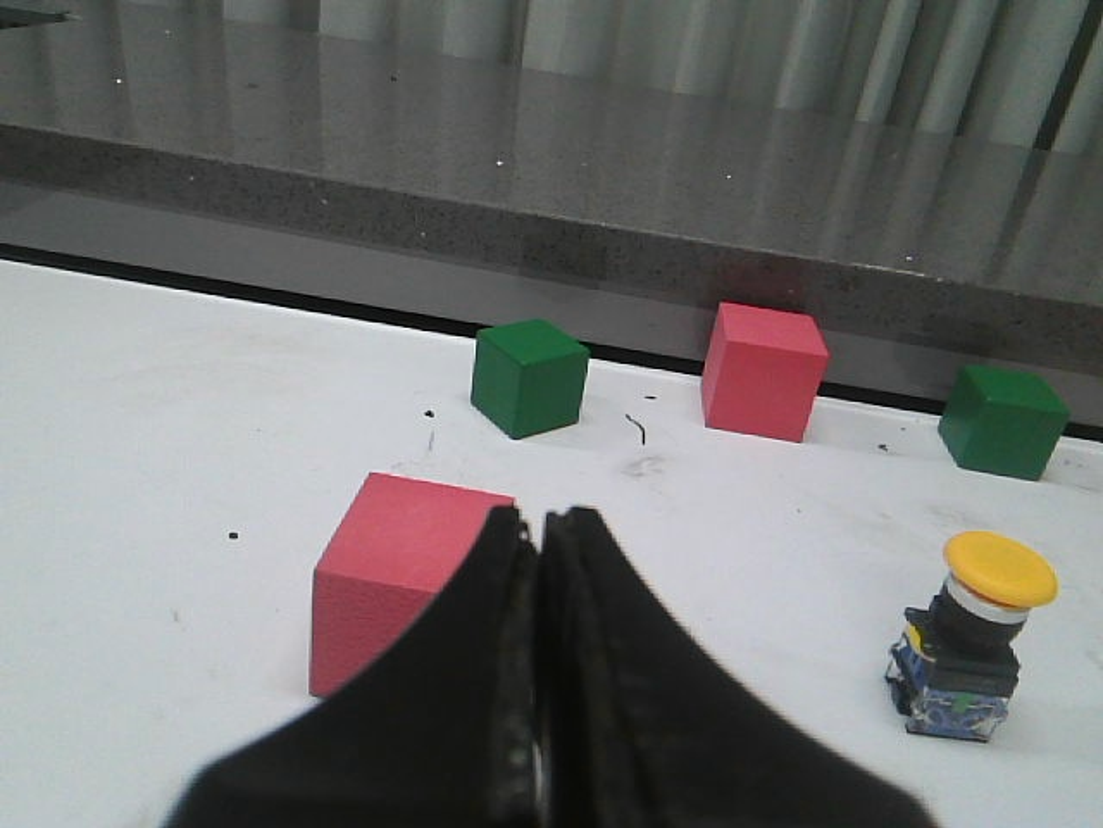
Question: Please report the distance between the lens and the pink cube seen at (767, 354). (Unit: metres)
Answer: about 0.493 metres

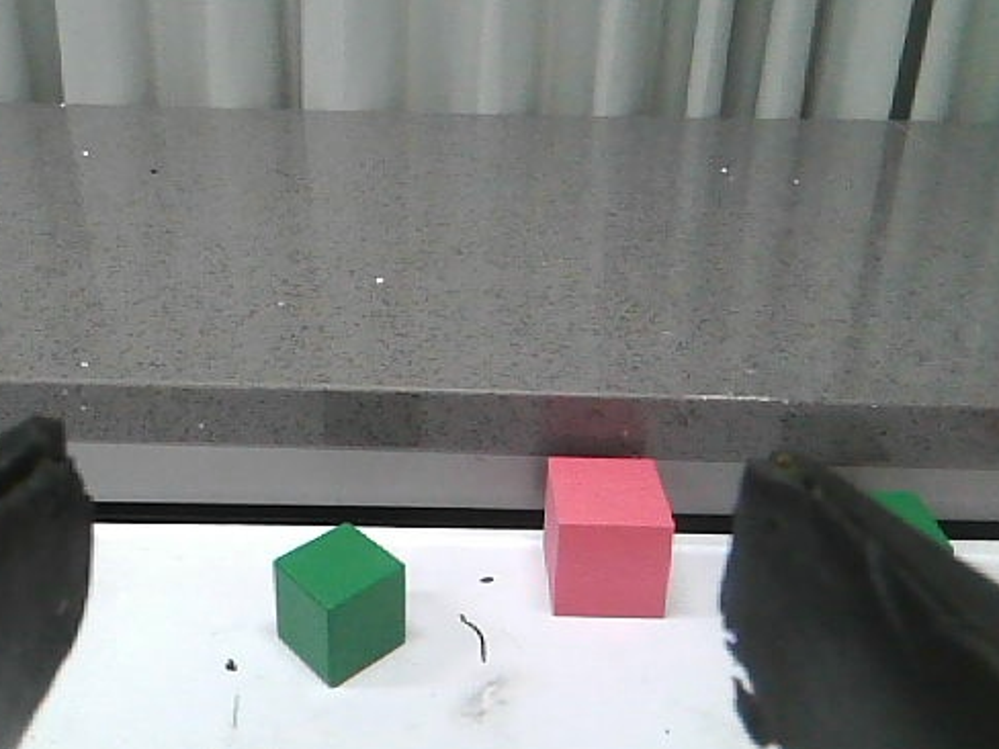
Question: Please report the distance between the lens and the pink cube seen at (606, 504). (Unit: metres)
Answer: about 0.527 metres

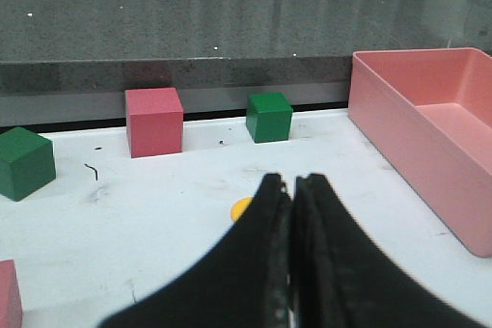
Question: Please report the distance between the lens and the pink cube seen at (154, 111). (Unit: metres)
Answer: about 0.547 metres

